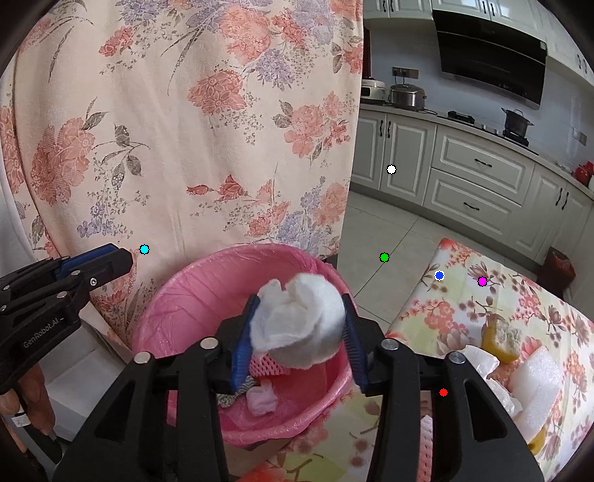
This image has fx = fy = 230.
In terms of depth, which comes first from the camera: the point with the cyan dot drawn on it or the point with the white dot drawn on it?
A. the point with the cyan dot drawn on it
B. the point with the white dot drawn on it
A. the point with the cyan dot drawn on it
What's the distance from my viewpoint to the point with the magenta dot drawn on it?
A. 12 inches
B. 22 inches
A. 12 inches
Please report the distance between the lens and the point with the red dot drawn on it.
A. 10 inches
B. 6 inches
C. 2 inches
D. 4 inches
C. 2 inches
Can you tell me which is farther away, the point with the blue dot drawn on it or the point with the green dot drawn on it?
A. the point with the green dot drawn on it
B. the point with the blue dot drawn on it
A. the point with the green dot drawn on it
